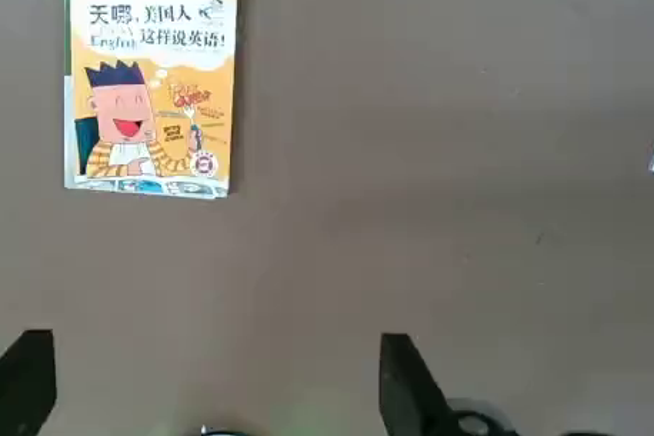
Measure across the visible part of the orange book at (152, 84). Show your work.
True size ~ 18.3 cm
Opposite edges: (65, 80), (233, 88)
Apparent size = sqrt((233 - 65)**2 + (88 - 80)**2) = 168 px
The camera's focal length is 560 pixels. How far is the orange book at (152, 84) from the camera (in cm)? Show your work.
Depth = focal length * true size / apparent size = 560 * 18.3 / 168 = 61.0 cm
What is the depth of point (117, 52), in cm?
59.1
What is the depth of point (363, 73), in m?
0.614
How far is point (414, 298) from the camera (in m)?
0.670
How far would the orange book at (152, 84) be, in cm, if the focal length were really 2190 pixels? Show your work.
Depth = focal length * true size / apparent size = 2190 * 18.3 / 168 = 238.6 cm
